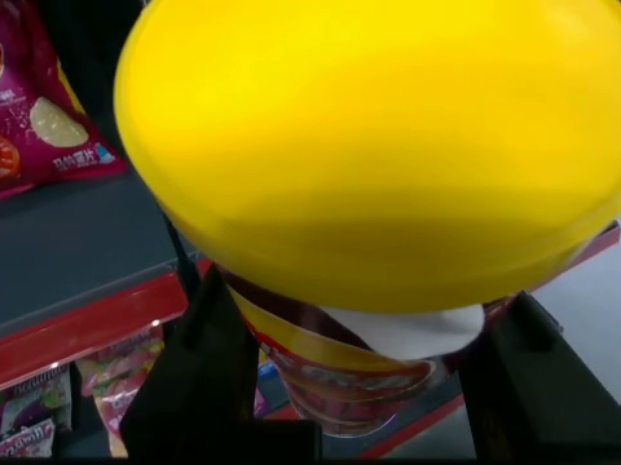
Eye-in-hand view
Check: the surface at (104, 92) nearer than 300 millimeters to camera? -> No.
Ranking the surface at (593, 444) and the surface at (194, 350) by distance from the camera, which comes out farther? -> surface at (194, 350)
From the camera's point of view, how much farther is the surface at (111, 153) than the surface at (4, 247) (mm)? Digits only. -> 58
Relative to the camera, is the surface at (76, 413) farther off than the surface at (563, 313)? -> No.
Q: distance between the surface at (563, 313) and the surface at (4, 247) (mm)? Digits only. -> 1552
